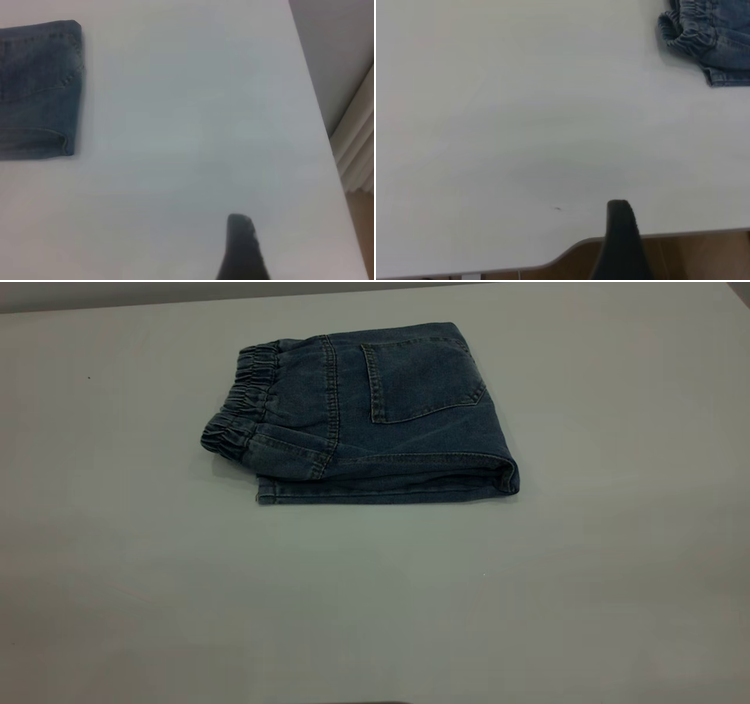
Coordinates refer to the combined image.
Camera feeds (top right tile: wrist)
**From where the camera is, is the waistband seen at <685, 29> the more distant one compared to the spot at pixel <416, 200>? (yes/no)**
Yes.

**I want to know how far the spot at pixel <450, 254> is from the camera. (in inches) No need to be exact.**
14 in.

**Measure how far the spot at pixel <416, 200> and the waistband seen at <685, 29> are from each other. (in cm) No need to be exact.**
40 cm.

